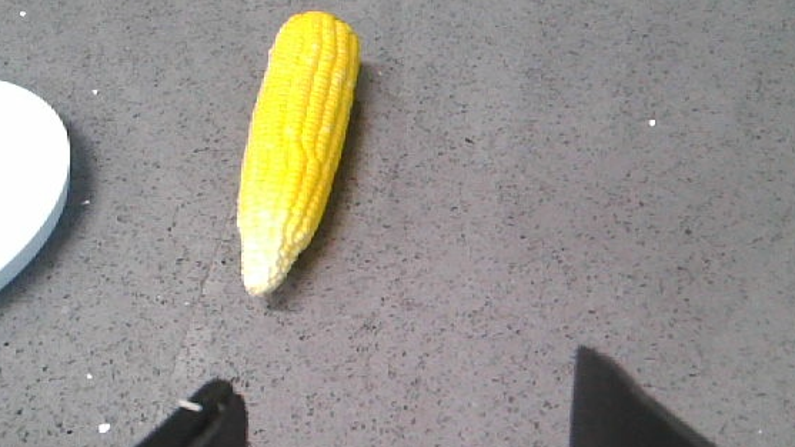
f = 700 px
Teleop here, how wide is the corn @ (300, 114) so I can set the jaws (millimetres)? 45 mm
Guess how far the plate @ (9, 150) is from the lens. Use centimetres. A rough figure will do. 39 cm
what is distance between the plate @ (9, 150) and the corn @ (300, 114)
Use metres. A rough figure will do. 0.17 m
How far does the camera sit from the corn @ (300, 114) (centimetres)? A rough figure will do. 35 cm
